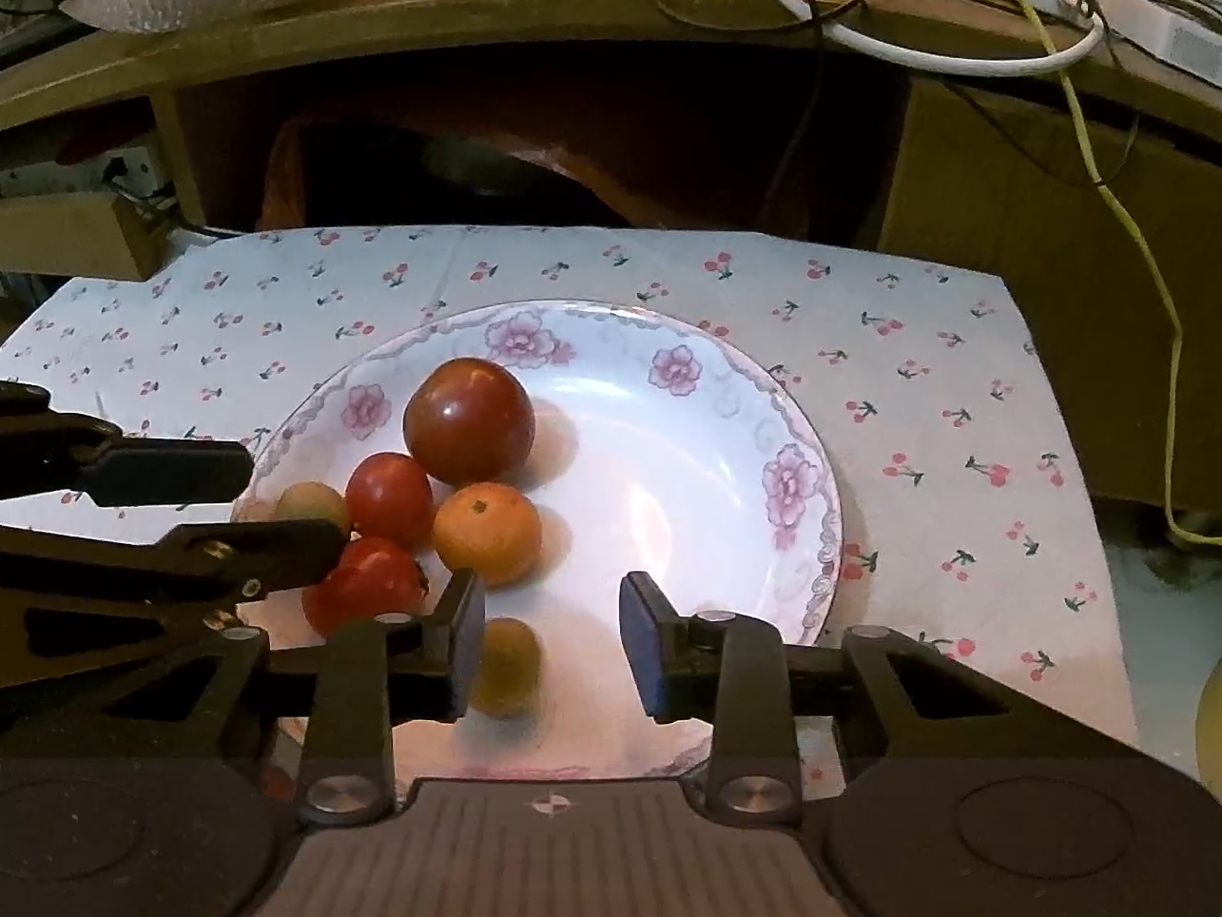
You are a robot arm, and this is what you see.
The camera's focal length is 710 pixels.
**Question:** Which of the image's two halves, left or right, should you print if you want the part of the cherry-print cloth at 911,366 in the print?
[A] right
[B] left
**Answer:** A

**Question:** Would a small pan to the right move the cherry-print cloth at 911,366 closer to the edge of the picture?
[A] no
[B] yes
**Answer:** A

